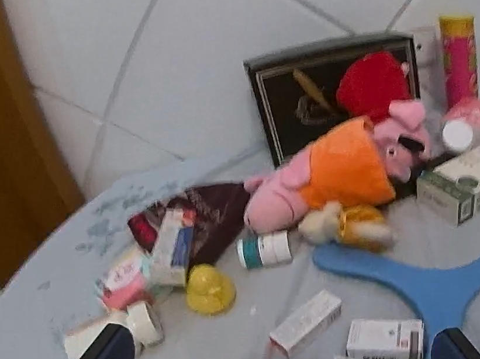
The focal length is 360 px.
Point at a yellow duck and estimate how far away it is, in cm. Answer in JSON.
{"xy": [210, 290], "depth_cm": 35.4}
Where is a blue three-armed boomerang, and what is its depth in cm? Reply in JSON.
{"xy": [442, 290], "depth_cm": 30.7}
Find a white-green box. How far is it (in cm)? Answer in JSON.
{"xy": [467, 183], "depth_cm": 38.9}
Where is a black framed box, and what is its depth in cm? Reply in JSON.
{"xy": [310, 99], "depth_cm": 53.5}
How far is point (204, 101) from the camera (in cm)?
69.8
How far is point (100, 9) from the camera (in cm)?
56.9
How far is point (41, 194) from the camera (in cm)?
69.0
